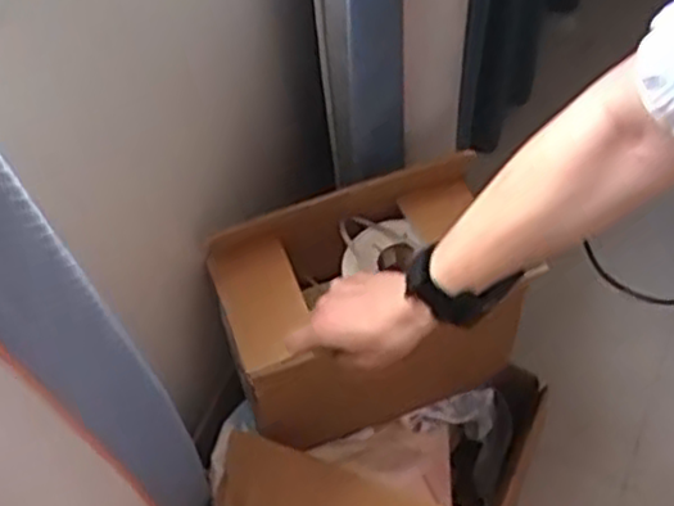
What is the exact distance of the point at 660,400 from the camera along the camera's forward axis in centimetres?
122.4

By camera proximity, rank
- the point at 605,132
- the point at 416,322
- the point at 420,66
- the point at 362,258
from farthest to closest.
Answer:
the point at 362,258, the point at 420,66, the point at 416,322, the point at 605,132

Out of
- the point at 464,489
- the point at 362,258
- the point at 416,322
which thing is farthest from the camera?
the point at 464,489

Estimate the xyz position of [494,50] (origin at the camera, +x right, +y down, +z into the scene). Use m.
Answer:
(0.200, -0.256, 1.117)

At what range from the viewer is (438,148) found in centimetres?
89.0

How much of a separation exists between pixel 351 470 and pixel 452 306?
315mm

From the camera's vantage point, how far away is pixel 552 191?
0.547m

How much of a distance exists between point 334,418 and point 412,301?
0.982 ft

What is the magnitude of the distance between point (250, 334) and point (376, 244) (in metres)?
0.159

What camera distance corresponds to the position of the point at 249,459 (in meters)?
0.852

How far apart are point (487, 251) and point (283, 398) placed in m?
0.262

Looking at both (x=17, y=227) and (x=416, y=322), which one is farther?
(x=416, y=322)

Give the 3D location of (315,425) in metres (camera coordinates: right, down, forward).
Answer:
(-0.022, 0.174, 0.886)

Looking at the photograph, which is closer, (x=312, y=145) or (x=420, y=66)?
(x=420, y=66)

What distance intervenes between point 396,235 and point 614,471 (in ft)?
1.782

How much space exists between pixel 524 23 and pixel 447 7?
489 mm

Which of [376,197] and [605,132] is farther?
[376,197]

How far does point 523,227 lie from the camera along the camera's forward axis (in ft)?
1.871

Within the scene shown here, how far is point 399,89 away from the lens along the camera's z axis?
30.99 inches

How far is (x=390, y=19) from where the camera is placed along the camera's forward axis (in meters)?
0.708

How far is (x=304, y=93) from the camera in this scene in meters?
0.877

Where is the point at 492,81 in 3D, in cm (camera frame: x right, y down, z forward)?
(20.8, -22.9, 117.8)

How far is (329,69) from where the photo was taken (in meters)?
0.860
